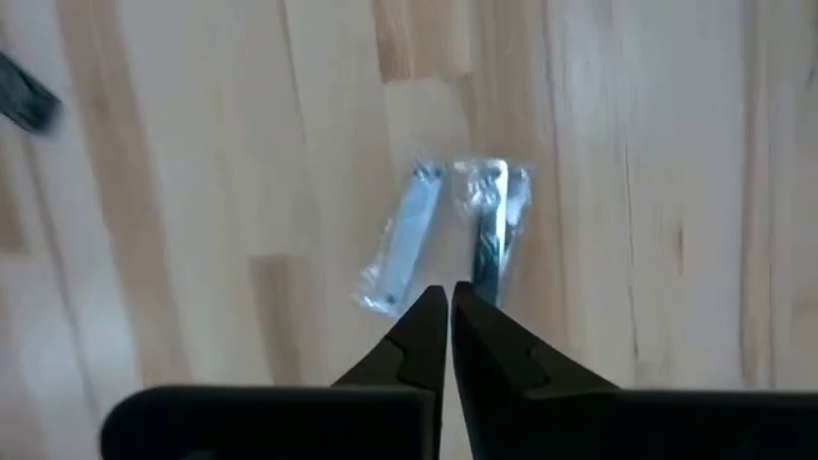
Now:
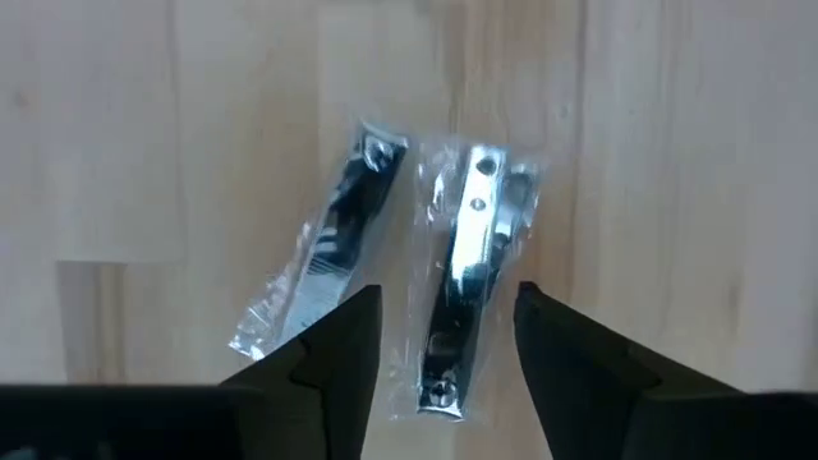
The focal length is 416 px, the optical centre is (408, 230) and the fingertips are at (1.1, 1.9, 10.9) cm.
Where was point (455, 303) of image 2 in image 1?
[486, 261]
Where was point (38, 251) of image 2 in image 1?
[235, 251]
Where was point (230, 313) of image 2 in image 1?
[349, 277]
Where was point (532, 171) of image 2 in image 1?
[526, 172]
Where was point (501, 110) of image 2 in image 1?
[502, 135]
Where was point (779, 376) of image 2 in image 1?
[720, 298]
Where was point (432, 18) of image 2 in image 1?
[452, 84]
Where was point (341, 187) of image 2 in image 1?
[406, 199]
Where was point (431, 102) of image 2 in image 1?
[457, 136]
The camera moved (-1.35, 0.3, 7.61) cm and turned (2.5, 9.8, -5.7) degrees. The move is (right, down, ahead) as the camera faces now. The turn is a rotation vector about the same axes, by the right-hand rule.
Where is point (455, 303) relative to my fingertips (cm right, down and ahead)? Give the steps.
Match in image 1: (486, 261)
Lens distortion: small
Without the rotation = (486, 261) rotated by (-2.5, -9.8, 5.7) degrees = (410, 283)
Shift in x = 410 - 455 = -45 px
Pixels from centre = 410 - 408 = 2 px
Depth = (focal length · move right - pixels from centre · move ahead) / shift = (416 · (-1.35) - 2 · 7.61) / (-45) = (-561.6 - 15.22) / (-45) = -576.82 / (-45) = 12.8 cm
Right of the camera = (x - centre x) · depth / focal length = (455 - 408) · 12.8 / 416 = 1.4 cm
Down from the camera = (y - centre y) · depth / focal length = (303 - 230) · 12.8 / 416 = 2.2 cm
From the fingertips = (right, down, depth) - fingertips = (1.4, 2.2, 12.8) - (1.1, 1.9, 10.9) = (0.3, 0.3, 1.9) cm
If I closed now, would that point be between the fingertips? no
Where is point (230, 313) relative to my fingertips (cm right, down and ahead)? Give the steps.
Match in image 1: (349, 277)
Lens distortion: small
Without the rotation = (349, 277) rotated by (-2.5, -9.8, 5.7) degrees = (268, 288)
Shift in x = 268 - 230 = 38 px
Pixels from centre = 268 - 408 = -140 px
Depth = (focal length · move right - pixels from centre · move ahead) / shift = (416 · (-1.35) - (-140) · 7.61) / 38 = (-561.6 - (-1065.4)) / 38 = 503.8 / 38 = 13.3 cm
Right of the camera = (x - centre x) · depth / focal length = (230 - 408) · 13.3 / 416 = -5.7 cm
Down from the camera = (y - centre y) · depth / focal length = (313 - 230) · 13.3 / 416 = 2.7 cm
From the fingertips = (right, down, depth) - fingertips = (-5.7, 2.7, 13.3) - (1.1, 1.9, 10.9) = (-6.8, 0.8, 2.4) cm
If I closed now, would that point be between the fingertips? no
